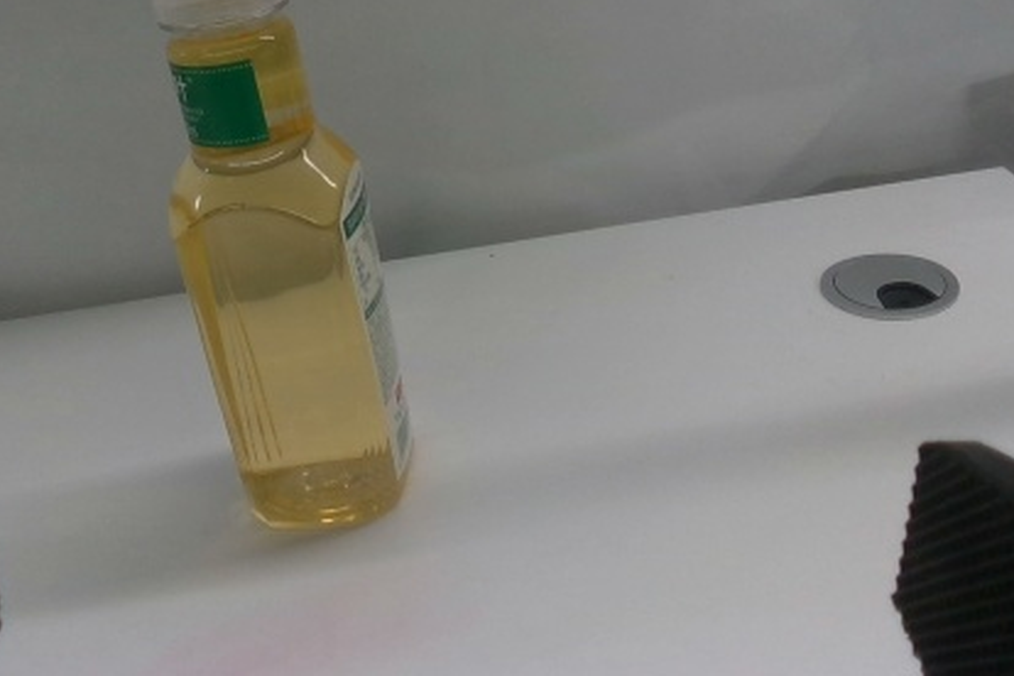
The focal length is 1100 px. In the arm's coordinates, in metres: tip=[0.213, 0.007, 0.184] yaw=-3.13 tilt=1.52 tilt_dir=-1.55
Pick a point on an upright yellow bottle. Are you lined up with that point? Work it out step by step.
Upright yellow bottle: at (282, 260)
Going straight down, the gripper lands: below the image
Offset right in the image ~ -0.054 m
Offset up in the image ~ 0.211 m
Image right, in the arm's axes = (cos(yaw), sin(yaw)) = (cos(-3.13), sin(-3.13)) = (-1.000, -0.012)
Image up, in the arm's axes = (-sin(yaw), cos(yaw)) = (0.012, -1.000)
Move = offset right * image right + offset up * image up = -0.054 * (-1.000, -0.012) + 0.211 * (0.012, -1.000) = (0.057, -0.210) m
Goal = tip + move = (0.213, 0.007) + (0.057, -0.210) = (0.270, -0.203) m
Length of the move = sqrt(0.057**2 + (-0.210)**2) = 0.218 m
Lined up (within 0.02 m)? 0.218 >= 0.02, so no
